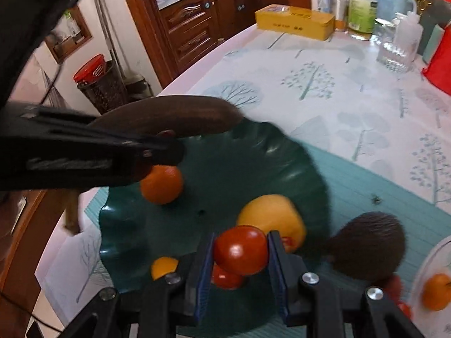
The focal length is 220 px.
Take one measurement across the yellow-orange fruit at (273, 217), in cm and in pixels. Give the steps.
Physical size ≈ 5.4 cm
Endpoints: (247, 204), (306, 234)
Apparent size = √((306 − 247)² + (234 − 204)²) = 66 px
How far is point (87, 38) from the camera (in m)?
0.890
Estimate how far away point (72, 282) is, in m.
0.196
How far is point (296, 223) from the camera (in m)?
0.164
